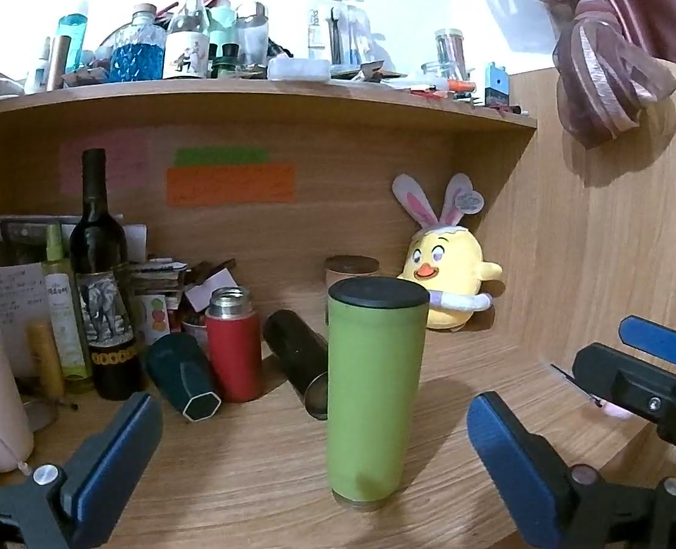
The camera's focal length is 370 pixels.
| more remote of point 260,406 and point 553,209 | point 553,209 |
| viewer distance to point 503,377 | 46.9 cm |
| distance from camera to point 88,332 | 34.8 cm |
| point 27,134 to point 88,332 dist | 30.4 cm |
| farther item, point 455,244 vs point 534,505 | point 455,244 |
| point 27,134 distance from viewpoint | 35.5 cm |
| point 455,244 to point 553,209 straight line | 17.5 cm |
